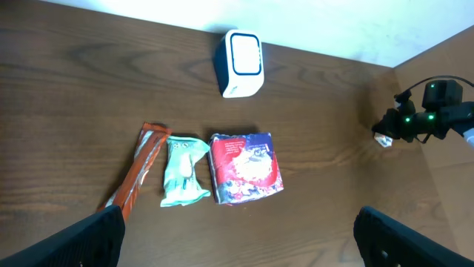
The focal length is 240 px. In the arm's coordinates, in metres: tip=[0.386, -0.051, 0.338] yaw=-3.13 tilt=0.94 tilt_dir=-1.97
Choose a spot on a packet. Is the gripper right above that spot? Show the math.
Packet: at (188, 148)
Going straight down, the gripper lands at: (131, 225)
Gap right in the image ≈ 0.068 m
Gap up in the image ≈ 0.127 m
Image right, in the arm's axes = (cos(yaw), sin(yaw)) = (cos(-3.13), sin(-3.13)) = (-1.000, -0.012)
Image up, in the arm's axes = (-sin(yaw), cos(yaw)) = (0.012, -1.000)
Move = gap right · image right + gap up · image up = 0.068 · (-1.000, -0.012) + 0.127 · (0.012, -1.000) = (-0.066, -0.128) m
New position = tip + move = (0.386, -0.051) + (-0.066, -0.128) = (0.320, -0.179) m
Length of the move = √((-0.066)² + (-0.128)²) = 0.144 m
Lined up (within 0.02 m)? 0.144 ≥ 0.02, so no
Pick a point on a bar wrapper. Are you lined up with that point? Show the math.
Bar wrapper: at (246, 174)
Going straight down, the gripper lands at: (131, 225)
Gap right in the image ≈ 0.171 m
Gap up in the image ≈ 0.089 m
Image right, in the arm's axes = (cos(yaw), sin(yaw)) = (cos(-3.13), sin(-3.13)) = (-1.000, -0.012)
Image up, in the arm's axes = (-sin(yaw), cos(yaw)) = (0.012, -1.000)
Move = gap right · image right + gap up · image up = 0.171 · (-1.000, -0.012) + 0.089 · (0.012, -1.000) = (-0.170, -0.091) m
New position = tip + move = (0.386, -0.051) + (-0.170, -0.091) = (0.216, -0.142) m
Length of the move = √((-0.170)² + (-0.091)²) = 0.193 m
Lined up (within 0.02 m)? 0.193 ≥ 0.02, so no
